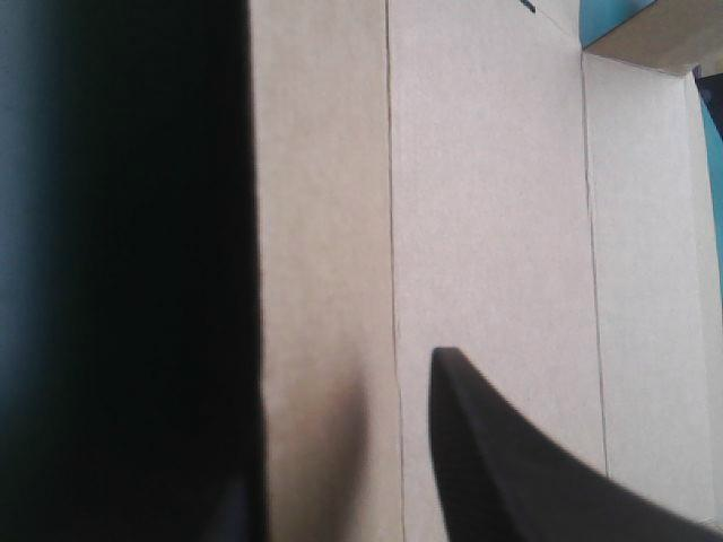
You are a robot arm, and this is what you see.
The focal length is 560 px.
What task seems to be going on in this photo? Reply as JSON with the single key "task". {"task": "handling or folding a creased sheet or box"}
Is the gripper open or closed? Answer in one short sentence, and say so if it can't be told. It can't be told for sure from this view, as the dark shapes near the camera are blurry and cut off.
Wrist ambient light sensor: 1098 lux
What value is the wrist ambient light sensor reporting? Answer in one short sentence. The wrist ambient light sensor is reporting 1098 lux.
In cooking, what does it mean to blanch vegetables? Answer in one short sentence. It means briefly boiling them and then cooling them quickly in ice water.
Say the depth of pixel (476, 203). Around 7.9 inches
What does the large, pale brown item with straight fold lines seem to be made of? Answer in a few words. Brown cardboard
